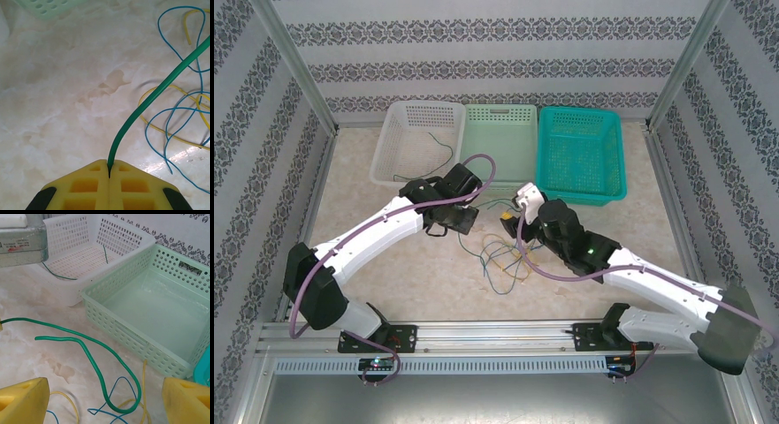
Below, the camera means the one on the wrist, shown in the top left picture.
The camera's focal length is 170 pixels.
Prompt: Give the depth of the point at (53, 138) relative to the camera.
Response: The depth is 24.9 centimeters.

Prompt: How much is the distance from the point at (20, 196) to the point at (97, 112)?
Response: ~16.9 centimeters

Prompt: Not the pixel distance, the real one: how far is the point at (98, 50) from the point at (53, 138)?
Response: ~14.2 centimeters

Prompt: If you measured straight from the point at (93, 117) to the point at (87, 111) with a ruler, what would you get?
Response: Approximately 1.1 centimeters.

Prompt: Estimate how far from the lens the point at (98, 50) is.
Response: 24.3 centimeters, roughly.

Prompt: If I'm looking through this camera, how far away is the point at (83, 77)?
Response: Maybe 24.5 centimeters.

